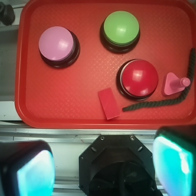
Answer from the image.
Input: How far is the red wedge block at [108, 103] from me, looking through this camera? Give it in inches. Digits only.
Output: 11.2
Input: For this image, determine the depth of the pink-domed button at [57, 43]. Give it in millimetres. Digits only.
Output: 255
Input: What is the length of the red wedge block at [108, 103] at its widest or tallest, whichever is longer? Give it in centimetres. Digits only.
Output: 6.3
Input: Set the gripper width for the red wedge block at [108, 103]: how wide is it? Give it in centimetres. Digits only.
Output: 3.1
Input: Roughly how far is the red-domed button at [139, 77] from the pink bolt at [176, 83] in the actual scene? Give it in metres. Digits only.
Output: 0.080
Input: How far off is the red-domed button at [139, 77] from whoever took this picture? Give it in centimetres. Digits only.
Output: 25.8
